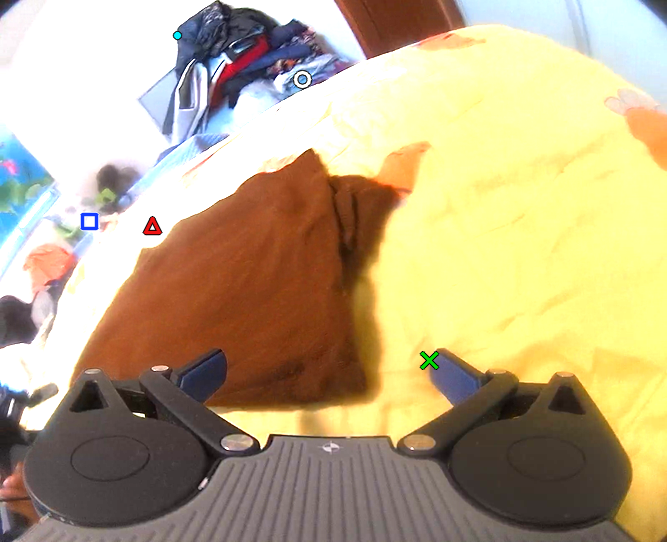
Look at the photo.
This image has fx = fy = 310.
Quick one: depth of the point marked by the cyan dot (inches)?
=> 56.6
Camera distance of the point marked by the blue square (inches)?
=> 32.0
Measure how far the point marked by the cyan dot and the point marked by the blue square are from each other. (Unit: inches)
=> 63.9
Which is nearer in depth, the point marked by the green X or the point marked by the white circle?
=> point marked by the green X
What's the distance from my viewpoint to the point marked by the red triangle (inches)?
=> 21.0
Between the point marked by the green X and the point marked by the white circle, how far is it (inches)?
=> 79.1
